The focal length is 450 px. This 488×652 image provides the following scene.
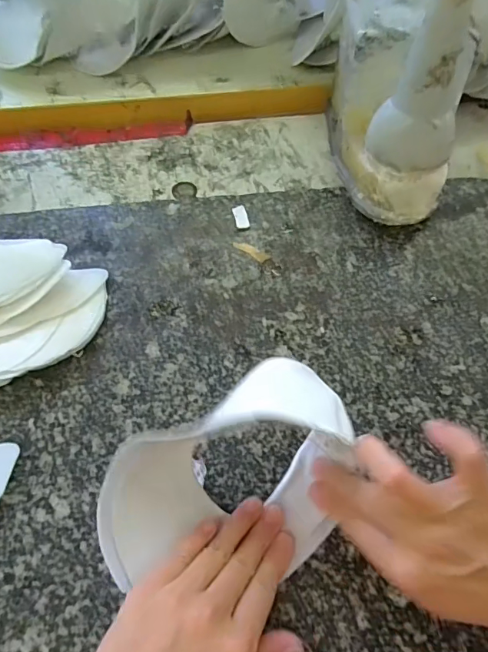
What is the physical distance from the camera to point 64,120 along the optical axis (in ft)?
1.639

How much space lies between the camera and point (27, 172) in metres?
0.464

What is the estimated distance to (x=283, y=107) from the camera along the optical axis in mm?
516

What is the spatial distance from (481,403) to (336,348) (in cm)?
11.2

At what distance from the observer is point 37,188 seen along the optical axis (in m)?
0.454

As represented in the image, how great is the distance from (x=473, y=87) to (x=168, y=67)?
345 mm

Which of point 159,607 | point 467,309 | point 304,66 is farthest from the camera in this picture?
point 304,66

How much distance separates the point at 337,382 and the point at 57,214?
0.950 feet

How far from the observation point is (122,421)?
321 millimetres

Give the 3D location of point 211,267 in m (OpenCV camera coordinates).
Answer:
(-0.028, -0.050, 0.383)

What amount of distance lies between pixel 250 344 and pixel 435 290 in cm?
16.4

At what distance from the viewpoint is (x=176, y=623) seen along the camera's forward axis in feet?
0.718

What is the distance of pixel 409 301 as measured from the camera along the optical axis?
371 millimetres

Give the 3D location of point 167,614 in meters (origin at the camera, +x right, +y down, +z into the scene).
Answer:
(-0.037, 0.142, 0.224)

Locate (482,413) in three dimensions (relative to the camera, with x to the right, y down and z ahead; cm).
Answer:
(17.3, 6.4, 32.7)

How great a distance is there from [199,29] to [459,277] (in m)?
0.409

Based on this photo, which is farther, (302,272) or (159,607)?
(302,272)

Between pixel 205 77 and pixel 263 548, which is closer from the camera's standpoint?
pixel 263 548

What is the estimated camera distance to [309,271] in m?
0.382

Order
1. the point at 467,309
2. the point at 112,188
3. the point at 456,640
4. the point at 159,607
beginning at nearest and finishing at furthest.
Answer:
the point at 159,607 → the point at 456,640 → the point at 467,309 → the point at 112,188

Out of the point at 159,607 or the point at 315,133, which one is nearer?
the point at 159,607

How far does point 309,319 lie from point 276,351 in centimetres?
3.9

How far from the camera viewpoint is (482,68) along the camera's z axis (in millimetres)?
487
